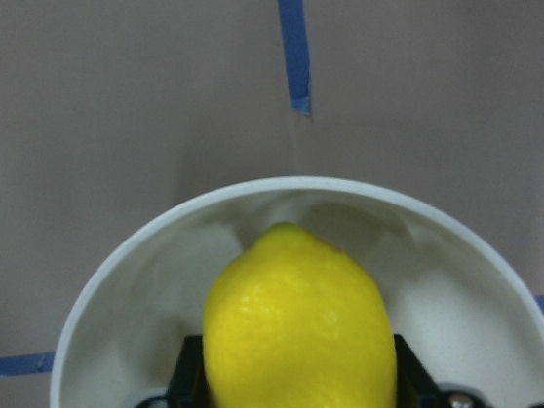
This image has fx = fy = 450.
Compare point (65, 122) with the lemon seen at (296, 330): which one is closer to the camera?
the lemon seen at (296, 330)
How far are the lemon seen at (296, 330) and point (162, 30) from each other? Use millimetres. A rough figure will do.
129 millimeters
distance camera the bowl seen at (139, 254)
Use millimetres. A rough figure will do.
171 millimeters
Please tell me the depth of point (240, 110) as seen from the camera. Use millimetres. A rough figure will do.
186 millimeters
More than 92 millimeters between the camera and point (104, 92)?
yes
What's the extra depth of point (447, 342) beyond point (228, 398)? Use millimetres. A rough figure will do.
67 millimeters
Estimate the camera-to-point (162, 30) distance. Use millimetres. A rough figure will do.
181 millimeters
